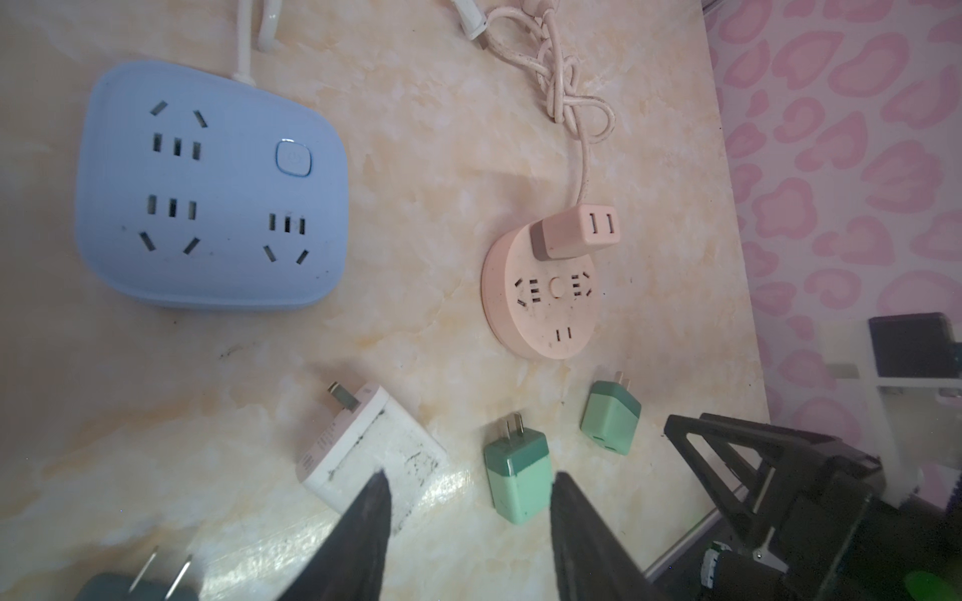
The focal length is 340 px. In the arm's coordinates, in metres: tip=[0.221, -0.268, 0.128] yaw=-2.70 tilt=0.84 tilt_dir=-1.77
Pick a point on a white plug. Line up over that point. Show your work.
White plug: at (365, 447)
Where the gripper would land: (371, 435)
Error right in the image: about -0.003 m
Error up in the image: about -0.004 m
Image right, in the arm's axes = (cos(yaw), sin(yaw)) = (cos(-2.70), sin(-2.70)) = (-0.904, -0.427)
Image up, in the arm's axes = (-sin(yaw), cos(yaw)) = (0.427, -0.904)
Move = error right * image right + error up * image up = -0.003 * (-0.904, -0.427) + (-0.004) * (0.427, -0.904) = (0.001, 0.005) m
Goal = tip + move = (0.221, -0.268) + (0.001, 0.005) = (0.222, -0.263) m
Distance to move = sqrt(0.001^2 + 0.005^2) = 0.005 m
Already lined up (within 0.02 m)? 0.005 < 0.02, so yes
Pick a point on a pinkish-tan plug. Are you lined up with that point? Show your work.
Pinkish-tan plug: at (577, 232)
Where the gripper would land: (371, 435)
Error right in the image: about 0.111 m
Error up in the image: about 0.109 m
Image right, in the arm's axes = (cos(yaw), sin(yaw)) = (cos(-2.70), sin(-2.70)) = (-0.904, -0.427)
Image up, in the arm's axes = (-sin(yaw), cos(yaw)) = (0.427, -0.904)
Move = error right * image right + error up * image up = 0.111 * (-0.904, -0.427) + 0.109 * (0.427, -0.904) = (-0.054, -0.146) m
Goal = tip + move = (0.221, -0.268) + (-0.054, -0.146) = (0.167, -0.414) m
Distance to move = sqrt((-0.054)^2 + (-0.146)^2) = 0.156 m
Lined up (within 0.02 m)? 0.156 >= 0.02, so no
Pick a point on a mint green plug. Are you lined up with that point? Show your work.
Mint green plug: at (517, 476)
Where the gripper would land: (371, 435)
Error right in the image: about 0.098 m
Error up in the image: about -0.034 m
Image right, in the arm's axes = (cos(yaw), sin(yaw)) = (cos(-2.70), sin(-2.70)) = (-0.904, -0.427)
Image up, in the arm's axes = (-sin(yaw), cos(yaw)) = (0.427, -0.904)
Move = error right * image right + error up * image up = 0.098 * (-0.904, -0.427) + (-0.034) * (0.427, -0.904) = (-0.103, -0.011) m
Goal = tip + move = (0.221, -0.268) + (-0.103, -0.011) = (0.118, -0.279) m
Distance to move = sqrt((-0.103)^2 + (-0.011)^2) = 0.104 m
Lined up (within 0.02 m)? 0.104 >= 0.02, so no
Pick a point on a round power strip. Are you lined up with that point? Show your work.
Round power strip: at (541, 307)
Where the gripper would land: (371, 435)
Error right in the image: about 0.120 m
Error up in the image: about 0.071 m
Image right, in the arm's axes = (cos(yaw), sin(yaw)) = (cos(-2.70), sin(-2.70)) = (-0.904, -0.427)
Image up, in the arm's axes = (-sin(yaw), cos(yaw)) = (0.427, -0.904)
Move = error right * image right + error up * image up = 0.120 * (-0.904, -0.427) + 0.071 * (0.427, -0.904) = (-0.078, -0.115) m
Goal = tip + move = (0.221, -0.268) + (-0.078, -0.115) = (0.143, -0.383) m
Distance to move = sqrt((-0.078)^2 + (-0.115)^2) = 0.139 m
Lined up (within 0.02 m)? 0.139 >= 0.02, so no
